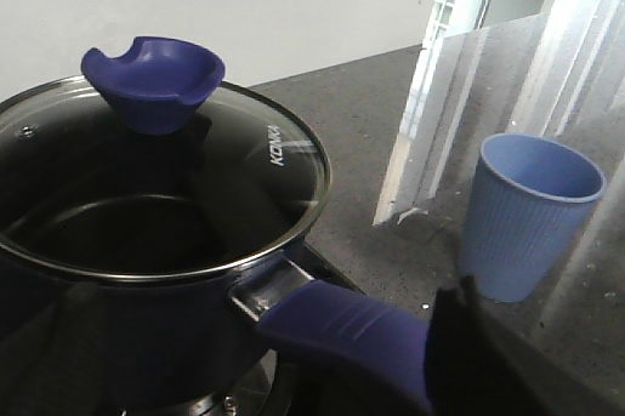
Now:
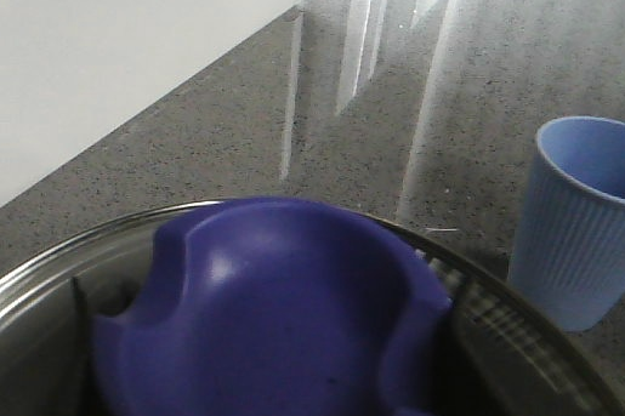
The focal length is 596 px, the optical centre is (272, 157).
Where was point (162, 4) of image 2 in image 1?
[289, 11]
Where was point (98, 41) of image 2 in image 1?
[232, 24]
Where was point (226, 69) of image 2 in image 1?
[334, 75]
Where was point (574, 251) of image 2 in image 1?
[498, 228]
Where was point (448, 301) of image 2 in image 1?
on the gripper
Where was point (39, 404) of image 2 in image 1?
on the gripper
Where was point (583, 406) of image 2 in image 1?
on the gripper
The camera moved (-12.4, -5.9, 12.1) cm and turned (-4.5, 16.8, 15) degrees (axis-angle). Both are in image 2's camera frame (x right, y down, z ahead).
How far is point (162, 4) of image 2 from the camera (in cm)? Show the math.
Same point in image 1: (289, 11)
Lens distortion: small
Without the rotation = (289, 11) rotated by (4.5, -16.8, -15) degrees = (62, -23)
Shift in x = 62 - 162 = -100 px
Pixels from centre = 62 - 272 = -210 px
Depth = (focal length · move right - pixels from centre · move ahead) / shift = (596 · (-12.4) - (-210) · 12.1) / (-100) = (-7390.4 - (-2541)) / (-100) = -4849.4 / (-100) = 48.5 cm
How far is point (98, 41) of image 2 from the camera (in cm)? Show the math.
Same point in image 1: (232, 24)
Lens distortion: small
Without the rotation = (232, 24) rotated by (4.5, -16.8, -15) degrees = (2, 3)
Shift in x = 2 - 98 = -96 px
Pixels from centre = 2 - 272 = -270 px
Depth = (focal length · move right - pixels from centre · move ahead) / shift = (596 · (-12.4) - (-270) · 12.1) / (-96) = (-7390.4 - (-3267)) / (-96) = -4123.4 / (-96) = 43.0 cm
